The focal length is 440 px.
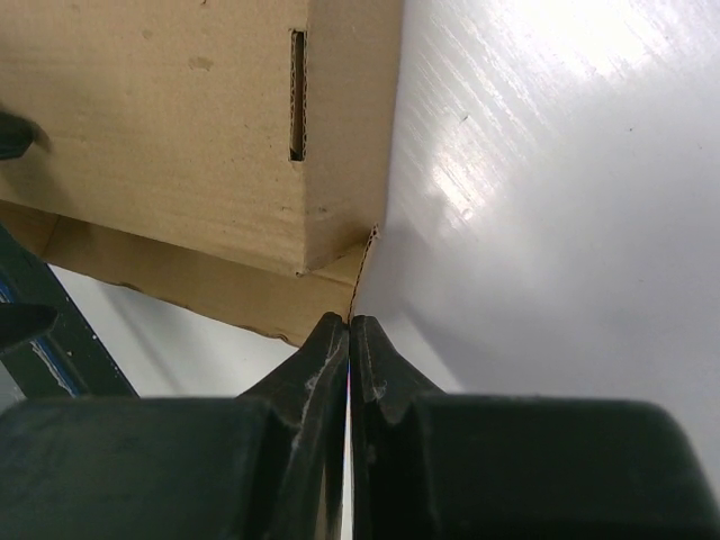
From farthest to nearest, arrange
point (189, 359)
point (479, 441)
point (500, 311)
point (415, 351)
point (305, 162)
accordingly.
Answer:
point (189, 359) > point (415, 351) > point (500, 311) > point (305, 162) > point (479, 441)

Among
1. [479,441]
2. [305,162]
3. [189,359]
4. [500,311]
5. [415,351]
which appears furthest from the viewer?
[189,359]

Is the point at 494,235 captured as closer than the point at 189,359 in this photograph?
Yes

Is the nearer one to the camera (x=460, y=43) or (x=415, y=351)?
(x=460, y=43)

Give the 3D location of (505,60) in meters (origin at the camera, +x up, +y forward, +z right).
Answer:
(0.063, 0.133, 0.045)

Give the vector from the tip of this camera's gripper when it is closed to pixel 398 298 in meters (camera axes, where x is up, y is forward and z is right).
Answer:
(0.006, 0.025, 0.019)

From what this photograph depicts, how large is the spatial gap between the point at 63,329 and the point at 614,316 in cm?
32.5

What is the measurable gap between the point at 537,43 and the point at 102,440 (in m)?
0.143

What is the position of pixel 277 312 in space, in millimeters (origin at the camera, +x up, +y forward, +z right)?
(-18, 172, -31)

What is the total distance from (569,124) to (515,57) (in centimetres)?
2.6

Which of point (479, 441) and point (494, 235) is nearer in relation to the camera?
point (479, 441)

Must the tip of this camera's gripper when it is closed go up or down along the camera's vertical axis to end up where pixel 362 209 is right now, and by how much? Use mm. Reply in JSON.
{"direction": "up", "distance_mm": 37}

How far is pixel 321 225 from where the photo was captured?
125mm

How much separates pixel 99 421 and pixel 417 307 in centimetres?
14.6

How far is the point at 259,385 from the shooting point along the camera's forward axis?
0.276 ft

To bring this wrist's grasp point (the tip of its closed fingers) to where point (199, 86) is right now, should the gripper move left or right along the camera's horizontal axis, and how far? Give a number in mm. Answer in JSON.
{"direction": "left", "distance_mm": 39}

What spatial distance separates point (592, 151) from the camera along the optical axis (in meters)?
0.130

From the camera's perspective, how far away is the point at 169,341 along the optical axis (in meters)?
0.249

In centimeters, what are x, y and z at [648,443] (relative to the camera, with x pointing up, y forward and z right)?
(-1.3, 3.2, 2.1)

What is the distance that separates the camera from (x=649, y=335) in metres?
0.138

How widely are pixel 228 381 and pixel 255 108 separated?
167 millimetres

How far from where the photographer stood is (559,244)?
142mm

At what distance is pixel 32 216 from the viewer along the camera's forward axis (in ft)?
0.700

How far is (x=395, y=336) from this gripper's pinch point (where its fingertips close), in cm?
3.7

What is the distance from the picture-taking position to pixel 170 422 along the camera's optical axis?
3.2 cm

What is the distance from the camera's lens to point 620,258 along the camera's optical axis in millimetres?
135

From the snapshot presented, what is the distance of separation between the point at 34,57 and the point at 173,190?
0.215 ft
